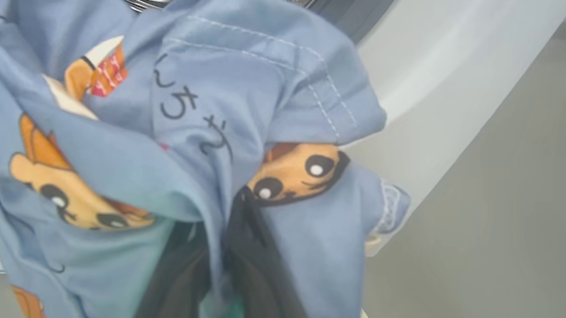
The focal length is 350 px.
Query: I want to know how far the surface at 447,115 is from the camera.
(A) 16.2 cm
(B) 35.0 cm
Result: B
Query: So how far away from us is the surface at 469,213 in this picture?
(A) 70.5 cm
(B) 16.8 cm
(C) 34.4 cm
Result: A
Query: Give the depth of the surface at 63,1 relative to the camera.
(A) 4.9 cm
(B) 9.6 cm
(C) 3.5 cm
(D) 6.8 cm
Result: B
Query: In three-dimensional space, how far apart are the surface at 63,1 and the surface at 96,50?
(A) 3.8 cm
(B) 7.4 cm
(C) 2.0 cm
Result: C
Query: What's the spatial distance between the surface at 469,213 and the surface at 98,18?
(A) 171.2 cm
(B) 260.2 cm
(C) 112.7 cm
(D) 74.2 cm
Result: D
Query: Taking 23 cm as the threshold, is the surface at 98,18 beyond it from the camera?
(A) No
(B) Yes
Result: A
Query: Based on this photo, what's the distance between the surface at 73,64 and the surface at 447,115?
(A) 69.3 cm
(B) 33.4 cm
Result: B
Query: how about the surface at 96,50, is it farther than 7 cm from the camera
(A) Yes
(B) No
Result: A
